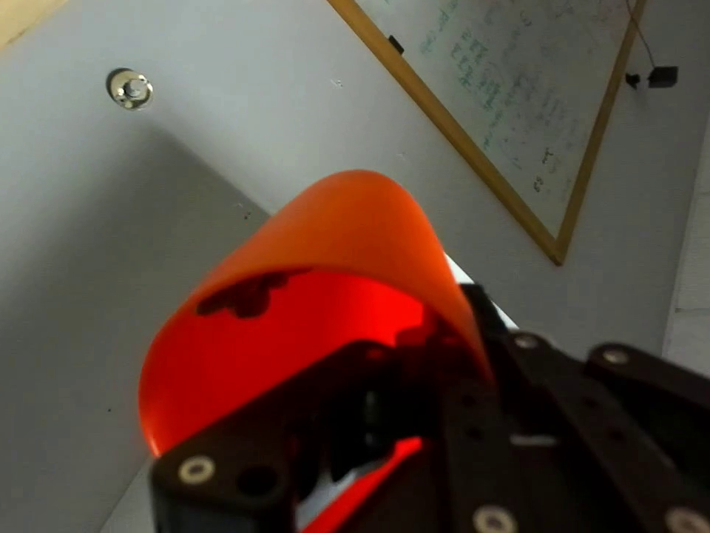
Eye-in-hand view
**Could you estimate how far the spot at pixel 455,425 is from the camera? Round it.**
0.09 m.

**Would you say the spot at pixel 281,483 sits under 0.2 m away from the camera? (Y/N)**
Y.

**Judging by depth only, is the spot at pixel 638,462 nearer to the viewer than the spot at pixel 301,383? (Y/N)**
Y.

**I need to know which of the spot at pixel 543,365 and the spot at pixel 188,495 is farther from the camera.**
The spot at pixel 543,365.

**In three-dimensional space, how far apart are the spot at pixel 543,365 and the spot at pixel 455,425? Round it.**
0.04 m.

